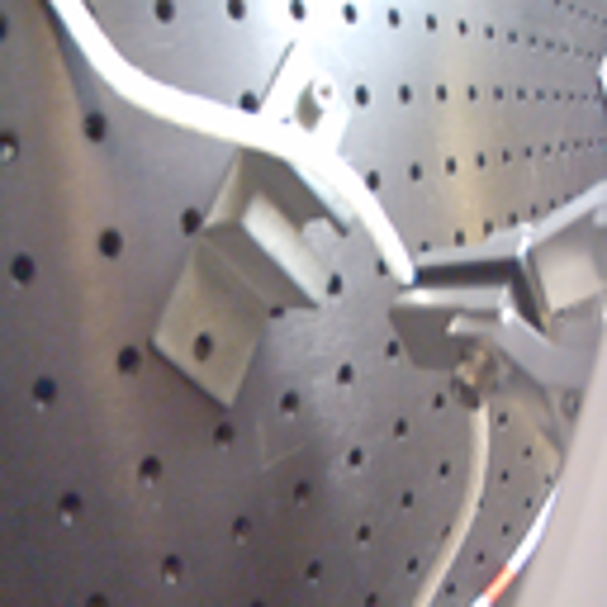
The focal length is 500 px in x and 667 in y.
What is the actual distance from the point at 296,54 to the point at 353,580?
0.479 ft

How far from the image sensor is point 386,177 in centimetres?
18.9

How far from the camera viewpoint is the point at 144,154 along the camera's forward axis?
0.132 meters

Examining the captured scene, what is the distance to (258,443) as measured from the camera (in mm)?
157

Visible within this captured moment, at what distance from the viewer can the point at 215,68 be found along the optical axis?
0.474 feet

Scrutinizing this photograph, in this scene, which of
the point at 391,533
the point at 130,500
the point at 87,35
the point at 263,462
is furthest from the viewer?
the point at 391,533

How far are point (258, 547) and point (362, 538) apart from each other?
0.165 feet

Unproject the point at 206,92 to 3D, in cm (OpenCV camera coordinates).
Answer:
(-3.1, -4.9, 14.3)

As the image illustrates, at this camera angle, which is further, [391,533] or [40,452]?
[391,533]

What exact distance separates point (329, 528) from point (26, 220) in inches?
5.00

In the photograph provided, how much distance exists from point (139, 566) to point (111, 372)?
4.4cm

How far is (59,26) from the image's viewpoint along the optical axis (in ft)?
0.378

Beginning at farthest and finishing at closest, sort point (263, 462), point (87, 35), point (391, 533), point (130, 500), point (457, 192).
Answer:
point (457, 192) → point (391, 533) → point (263, 462) → point (130, 500) → point (87, 35)

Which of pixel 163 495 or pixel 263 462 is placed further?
pixel 263 462

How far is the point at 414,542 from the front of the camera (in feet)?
0.667

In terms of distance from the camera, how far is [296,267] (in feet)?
0.418

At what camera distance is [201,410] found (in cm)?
14.5

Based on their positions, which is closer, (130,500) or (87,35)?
(87,35)

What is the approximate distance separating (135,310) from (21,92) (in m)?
0.055

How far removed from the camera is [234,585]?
15.2 centimetres

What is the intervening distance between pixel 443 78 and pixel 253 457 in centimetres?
14.8

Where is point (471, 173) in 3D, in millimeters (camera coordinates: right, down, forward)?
(77, -48, 223)

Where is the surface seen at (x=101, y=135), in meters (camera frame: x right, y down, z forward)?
(-0.058, -0.037, 0.130)
